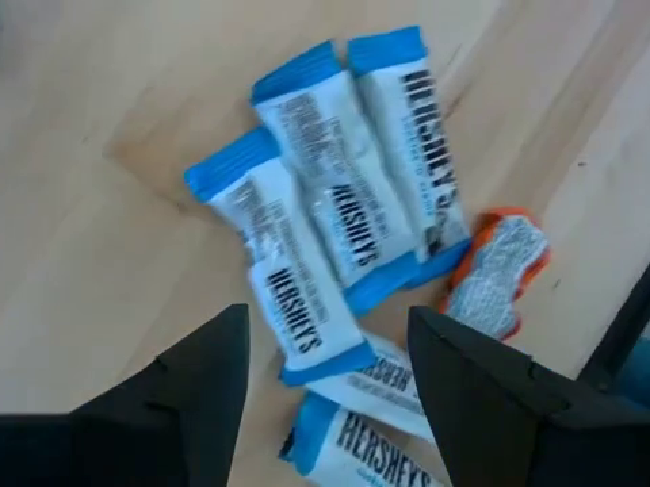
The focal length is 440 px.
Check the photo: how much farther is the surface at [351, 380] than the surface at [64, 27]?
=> about 3.7 centimetres
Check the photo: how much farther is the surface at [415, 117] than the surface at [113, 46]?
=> about 2.6 centimetres
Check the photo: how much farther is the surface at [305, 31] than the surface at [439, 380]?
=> about 6.7 centimetres
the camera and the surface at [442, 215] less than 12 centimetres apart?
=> nope
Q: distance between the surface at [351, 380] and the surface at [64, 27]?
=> about 15.6 centimetres
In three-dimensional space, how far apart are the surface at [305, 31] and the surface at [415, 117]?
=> about 5.0 centimetres
